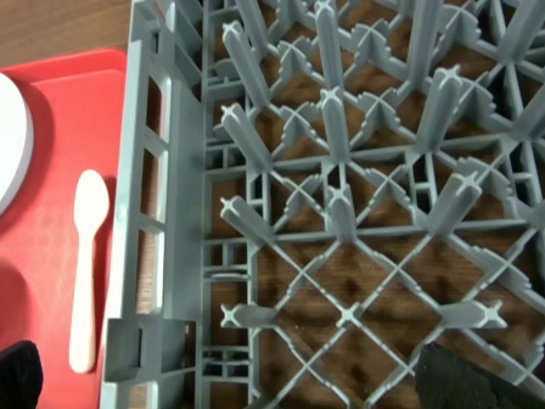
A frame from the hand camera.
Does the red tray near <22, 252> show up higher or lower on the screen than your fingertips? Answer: higher
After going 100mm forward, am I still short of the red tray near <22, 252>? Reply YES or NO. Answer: YES
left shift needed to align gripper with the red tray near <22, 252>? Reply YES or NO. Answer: YES
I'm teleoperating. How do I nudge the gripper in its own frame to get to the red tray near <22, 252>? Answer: 185mm to the left, then 103mm down, then 232mm forward
